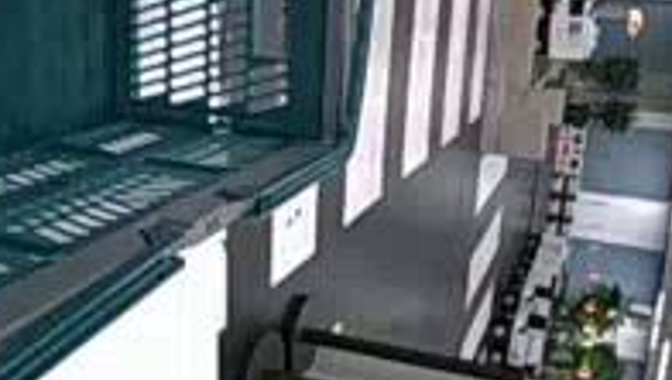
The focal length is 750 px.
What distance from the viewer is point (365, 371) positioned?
10.541 feet

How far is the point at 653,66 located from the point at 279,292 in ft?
37.770

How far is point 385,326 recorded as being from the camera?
14.147ft

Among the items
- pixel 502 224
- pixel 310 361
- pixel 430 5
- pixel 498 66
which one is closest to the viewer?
pixel 310 361

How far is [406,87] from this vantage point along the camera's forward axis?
156.13 inches

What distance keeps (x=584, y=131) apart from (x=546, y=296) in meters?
4.077

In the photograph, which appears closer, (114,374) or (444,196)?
(114,374)

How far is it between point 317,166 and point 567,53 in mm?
9032

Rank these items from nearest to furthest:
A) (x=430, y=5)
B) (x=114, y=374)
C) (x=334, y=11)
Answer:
1. (x=334, y=11)
2. (x=114, y=374)
3. (x=430, y=5)

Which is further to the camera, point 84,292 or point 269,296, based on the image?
point 269,296

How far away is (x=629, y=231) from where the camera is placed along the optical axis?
12.928 meters

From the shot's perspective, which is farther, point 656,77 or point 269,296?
point 656,77

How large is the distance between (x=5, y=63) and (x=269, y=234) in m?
2.218

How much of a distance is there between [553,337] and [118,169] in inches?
418.85

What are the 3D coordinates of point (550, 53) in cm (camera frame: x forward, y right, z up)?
(879.6, 256.1, 164.4)

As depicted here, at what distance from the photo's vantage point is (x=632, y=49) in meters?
12.568

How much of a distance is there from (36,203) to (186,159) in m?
0.089

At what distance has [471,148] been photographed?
619.7 cm

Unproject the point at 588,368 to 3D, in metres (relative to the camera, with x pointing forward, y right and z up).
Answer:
(10.189, 3.468, -2.452)

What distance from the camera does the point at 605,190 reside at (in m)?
13.130

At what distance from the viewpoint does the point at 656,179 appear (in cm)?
1272.1

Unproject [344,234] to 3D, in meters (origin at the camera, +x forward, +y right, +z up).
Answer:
(3.347, 0.040, -0.198)

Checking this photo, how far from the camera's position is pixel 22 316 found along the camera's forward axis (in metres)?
0.214
